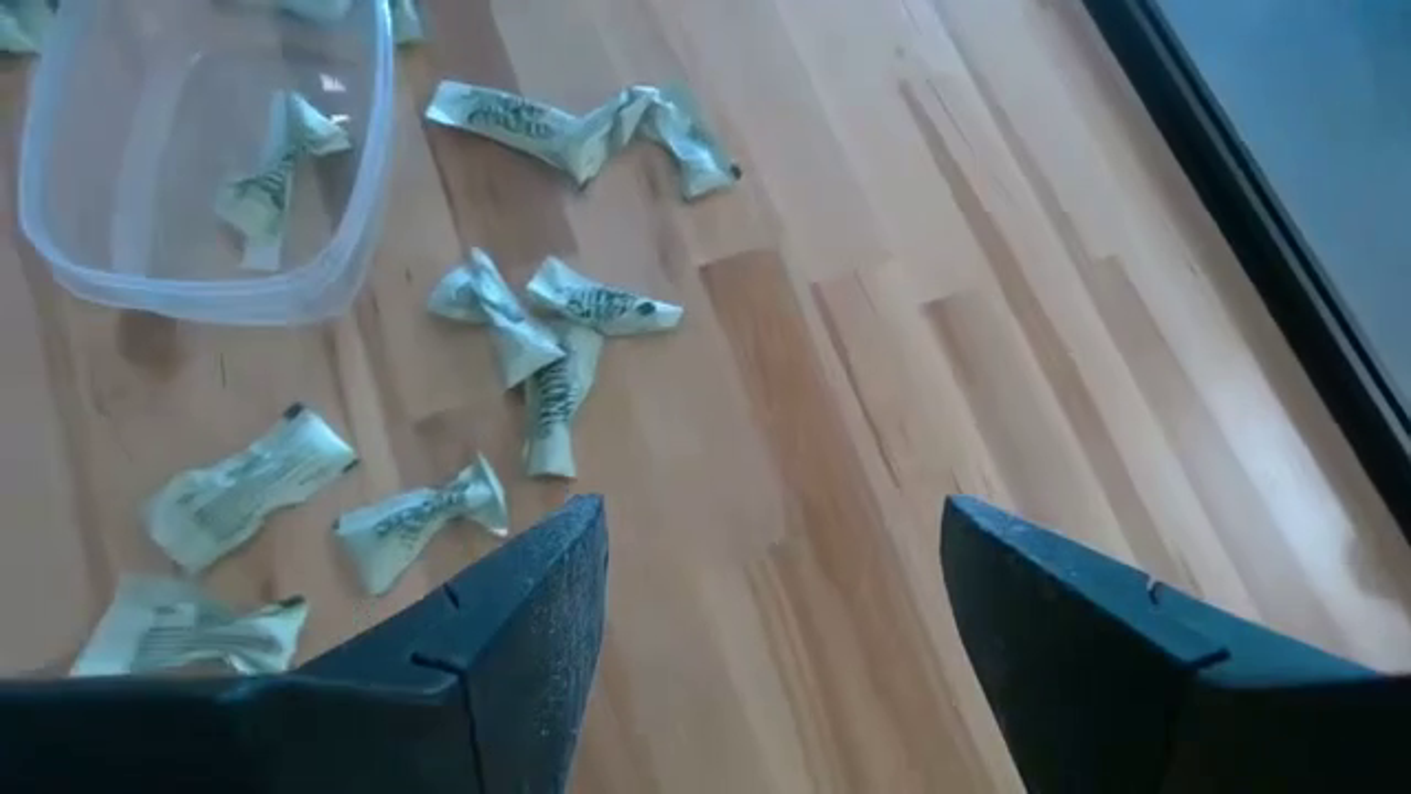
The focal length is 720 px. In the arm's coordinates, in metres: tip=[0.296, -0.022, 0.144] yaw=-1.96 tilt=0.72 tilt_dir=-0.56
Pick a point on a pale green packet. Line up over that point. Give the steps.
Pale green packet: at (164, 629)
Where the gripper would land: (676, 598)
Error right in the picture ≈ -0.162 m
Error up in the picture ≈ -0.013 m
Picture right, in the arm's axes = (cos(yaw), sin(yaw)) = (cos(-1.96), sin(-1.96)) = (-0.379, -0.925)
Picture up, in the arm's axes = (-sin(yaw), cos(yaw)) = (0.925, -0.379)
Move = error right × picture right + error up × picture up = -0.162 × (-0.379, -0.925) + (-0.013) × (0.925, -0.379) = (0.049, 0.155) m
Goal = tip + move = (0.296, -0.022) + (0.049, 0.155) = (0.345, 0.133) m
Distance to move = √(0.049² + 0.155²) = 0.163 m
Lined up before moving (within 0.02 m)? 0.163 ≥ 0.02, so no
